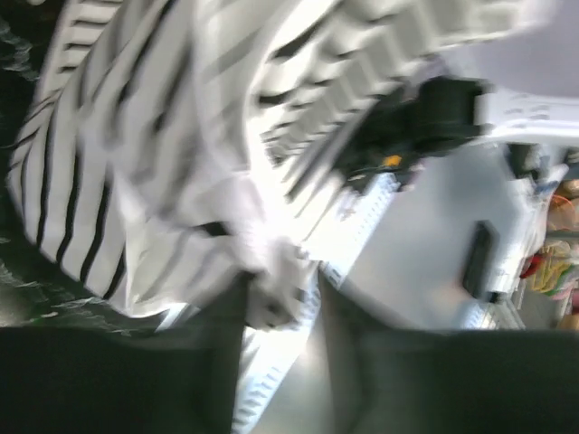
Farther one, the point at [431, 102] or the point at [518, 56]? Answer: The point at [518, 56].
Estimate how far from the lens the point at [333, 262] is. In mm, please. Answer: 475 mm.
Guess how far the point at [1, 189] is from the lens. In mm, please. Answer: 271 mm.
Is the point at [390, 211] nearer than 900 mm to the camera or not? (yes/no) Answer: Yes.
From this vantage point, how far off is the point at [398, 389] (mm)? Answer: 31 mm.
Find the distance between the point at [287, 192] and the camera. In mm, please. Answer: 434 mm.
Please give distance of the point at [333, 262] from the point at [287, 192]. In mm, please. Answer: 118 mm.
